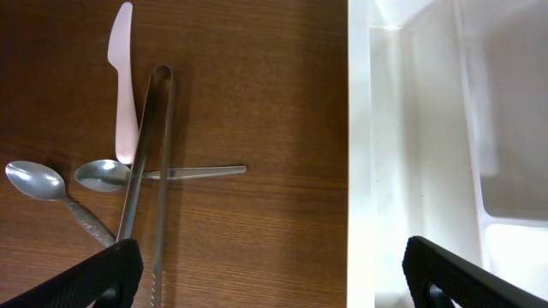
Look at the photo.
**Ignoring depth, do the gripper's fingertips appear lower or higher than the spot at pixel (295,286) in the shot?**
higher

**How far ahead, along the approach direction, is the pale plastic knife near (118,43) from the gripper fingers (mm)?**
227 millimetres

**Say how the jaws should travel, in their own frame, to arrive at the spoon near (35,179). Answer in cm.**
left: 19.5 centimetres, down: 4.4 centimetres, forward: 12.1 centimetres

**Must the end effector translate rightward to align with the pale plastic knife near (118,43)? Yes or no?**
no

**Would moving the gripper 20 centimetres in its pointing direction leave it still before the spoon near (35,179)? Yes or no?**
no

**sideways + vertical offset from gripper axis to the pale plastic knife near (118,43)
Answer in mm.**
left: 157 millimetres, up: 51 millimetres

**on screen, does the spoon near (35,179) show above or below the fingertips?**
above

